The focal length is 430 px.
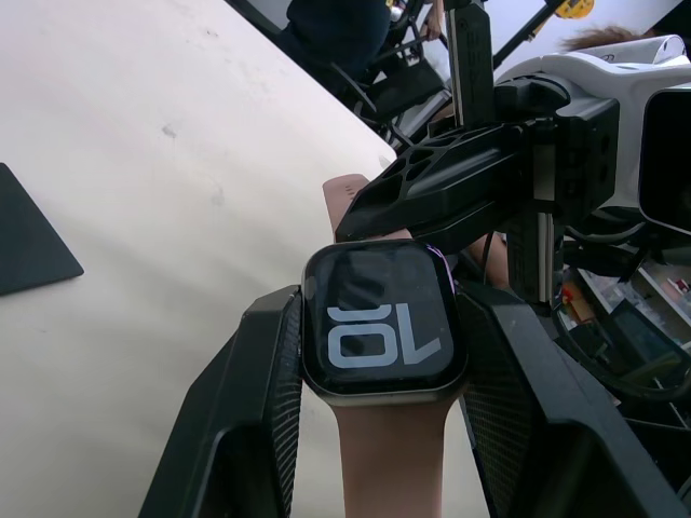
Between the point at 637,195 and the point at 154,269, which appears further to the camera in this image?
the point at 154,269

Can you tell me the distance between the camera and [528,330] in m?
0.07

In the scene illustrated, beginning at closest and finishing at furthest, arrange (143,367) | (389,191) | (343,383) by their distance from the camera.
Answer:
1. (343,383)
2. (389,191)
3. (143,367)

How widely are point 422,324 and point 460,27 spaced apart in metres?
0.10

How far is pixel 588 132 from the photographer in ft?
0.41

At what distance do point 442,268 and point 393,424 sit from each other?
0.119ft

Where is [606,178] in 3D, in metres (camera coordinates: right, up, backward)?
(0.088, 0.027, -0.141)

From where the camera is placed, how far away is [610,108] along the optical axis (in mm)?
133

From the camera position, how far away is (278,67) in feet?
1.72

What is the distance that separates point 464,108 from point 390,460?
11.2 centimetres

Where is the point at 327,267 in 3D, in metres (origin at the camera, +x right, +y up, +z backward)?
(-0.004, -0.002, -0.099)

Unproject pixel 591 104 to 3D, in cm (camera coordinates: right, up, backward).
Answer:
(7.9, 4.9, -13.4)

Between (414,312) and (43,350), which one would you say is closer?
(414,312)

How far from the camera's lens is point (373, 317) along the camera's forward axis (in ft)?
0.29

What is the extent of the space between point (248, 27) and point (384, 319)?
0.59 metres

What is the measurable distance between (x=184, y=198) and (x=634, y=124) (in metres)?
0.21

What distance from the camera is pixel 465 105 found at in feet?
0.47

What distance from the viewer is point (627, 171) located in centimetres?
14.2

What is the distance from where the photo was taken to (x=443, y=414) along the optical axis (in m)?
0.09

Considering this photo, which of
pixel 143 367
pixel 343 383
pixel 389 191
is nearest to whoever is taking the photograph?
pixel 343 383

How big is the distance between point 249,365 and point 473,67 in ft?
0.40

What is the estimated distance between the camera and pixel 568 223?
0.454 feet

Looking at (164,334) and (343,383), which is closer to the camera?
(343,383)
